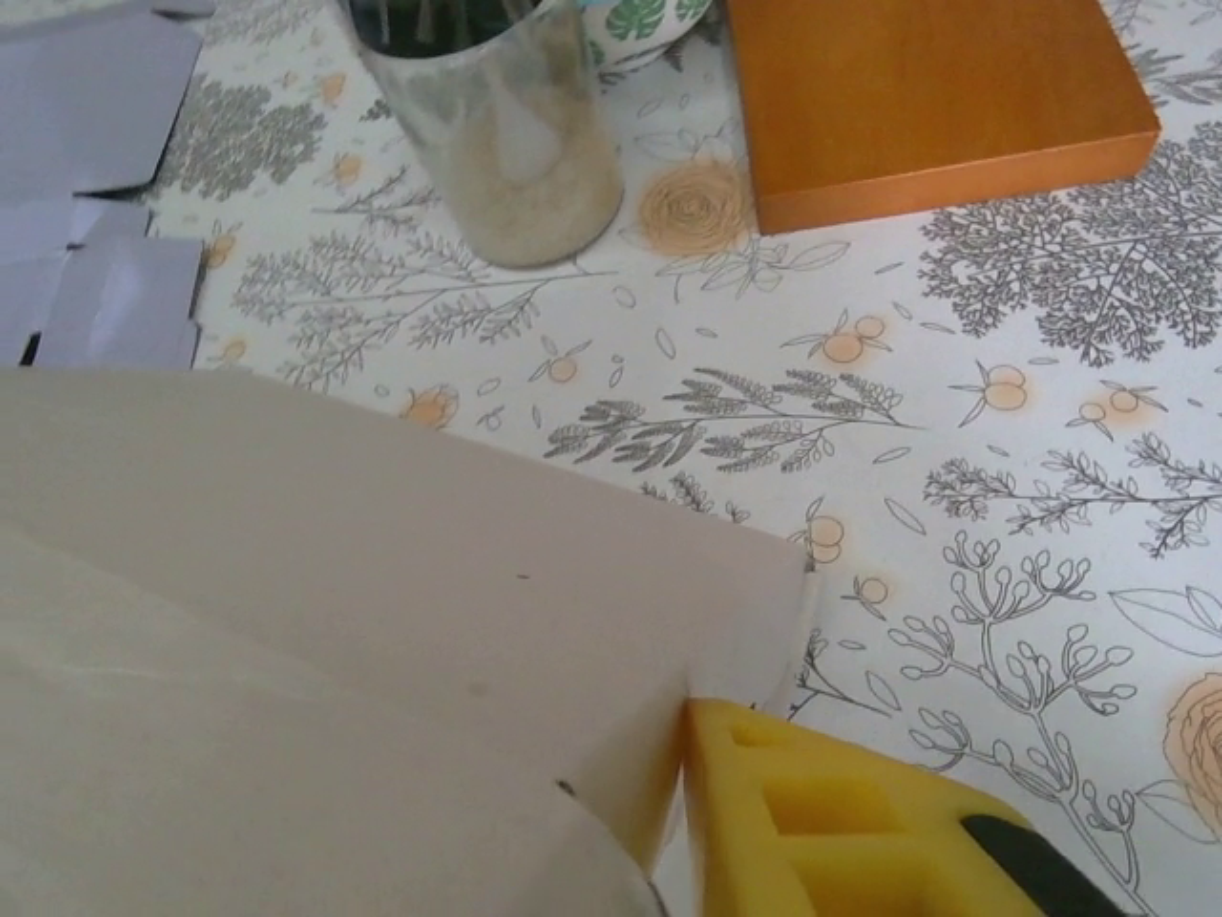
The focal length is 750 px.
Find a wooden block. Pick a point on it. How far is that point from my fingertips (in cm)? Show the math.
Where the fingertips would meet: pixel (626, 742), depth ≈ 9.3 cm
Wooden block: pixel (888, 106), depth ≈ 24.5 cm
Forward = object depth − fingertip depth = 24.5 − 9.3 = 15.2 cm
Right of the fingertips ≈ 8.9 cm
Down from the fingertips ≈ -15.2 cm
Total distance = √(forward² + right² + down²) = √(15.2² + 8.9² + (-15.2)²) = 23.3 cm
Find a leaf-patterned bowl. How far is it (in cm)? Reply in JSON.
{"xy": [631, 33], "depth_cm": 26.4}
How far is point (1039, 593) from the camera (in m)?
0.189
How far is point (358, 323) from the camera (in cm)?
27.5
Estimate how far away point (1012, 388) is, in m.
0.213
